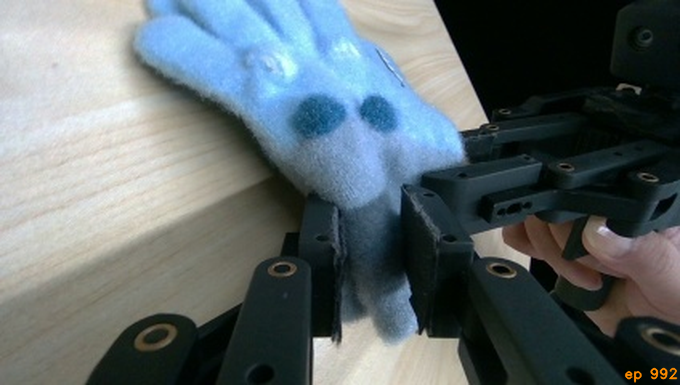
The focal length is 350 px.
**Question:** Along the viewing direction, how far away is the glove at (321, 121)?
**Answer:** Approximately 3.4 inches

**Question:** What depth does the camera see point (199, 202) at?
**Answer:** Approximately 3.8 inches

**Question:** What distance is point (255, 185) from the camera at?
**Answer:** Approximately 4.5 inches

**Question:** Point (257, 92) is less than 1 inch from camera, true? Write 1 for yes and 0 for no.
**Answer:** 0

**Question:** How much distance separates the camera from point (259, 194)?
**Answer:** Approximately 4.5 inches

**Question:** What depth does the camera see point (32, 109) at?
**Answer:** Approximately 2.9 inches

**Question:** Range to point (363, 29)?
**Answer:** Approximately 8.4 inches

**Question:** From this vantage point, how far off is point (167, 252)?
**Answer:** Approximately 3.4 inches

